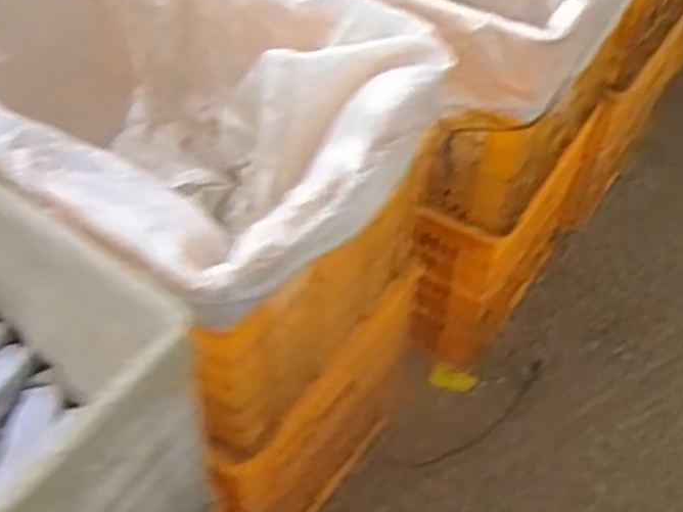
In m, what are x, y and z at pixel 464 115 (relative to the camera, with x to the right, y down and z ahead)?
(0.179, -0.204, 1.191)

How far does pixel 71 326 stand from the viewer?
880mm

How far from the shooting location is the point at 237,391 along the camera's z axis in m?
0.992

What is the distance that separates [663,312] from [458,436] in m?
0.571

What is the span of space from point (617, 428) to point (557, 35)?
86.7cm

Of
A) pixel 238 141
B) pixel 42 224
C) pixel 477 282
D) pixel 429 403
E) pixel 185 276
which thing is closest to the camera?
pixel 185 276

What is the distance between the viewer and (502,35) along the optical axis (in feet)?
3.644

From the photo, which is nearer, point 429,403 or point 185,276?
point 185,276

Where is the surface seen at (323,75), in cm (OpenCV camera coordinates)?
(-2.3, -23.5, 104.8)

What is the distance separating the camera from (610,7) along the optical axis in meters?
1.213

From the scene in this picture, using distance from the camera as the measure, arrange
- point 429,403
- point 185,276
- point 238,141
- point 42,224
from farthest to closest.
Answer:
point 429,403 > point 238,141 > point 42,224 > point 185,276

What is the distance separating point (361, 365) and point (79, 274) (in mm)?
578

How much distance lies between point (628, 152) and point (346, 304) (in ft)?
4.152

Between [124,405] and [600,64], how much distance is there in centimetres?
109.7

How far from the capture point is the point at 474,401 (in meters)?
1.669

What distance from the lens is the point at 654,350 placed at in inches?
70.09

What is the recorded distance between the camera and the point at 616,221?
6.533 ft

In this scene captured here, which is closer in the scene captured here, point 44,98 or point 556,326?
point 44,98

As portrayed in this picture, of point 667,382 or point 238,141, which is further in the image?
point 667,382

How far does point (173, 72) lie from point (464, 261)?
0.610 m

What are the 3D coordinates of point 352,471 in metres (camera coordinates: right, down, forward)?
(0.019, 0.402, 1.555)

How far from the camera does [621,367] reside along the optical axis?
174.8cm

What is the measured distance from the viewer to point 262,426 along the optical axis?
3.647 ft
